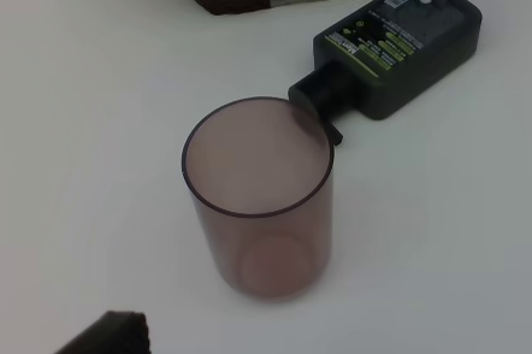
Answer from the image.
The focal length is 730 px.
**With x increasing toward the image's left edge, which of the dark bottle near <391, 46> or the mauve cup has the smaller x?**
the dark bottle

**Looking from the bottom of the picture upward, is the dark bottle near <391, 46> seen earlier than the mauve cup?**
no

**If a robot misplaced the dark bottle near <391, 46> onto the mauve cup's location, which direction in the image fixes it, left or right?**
right

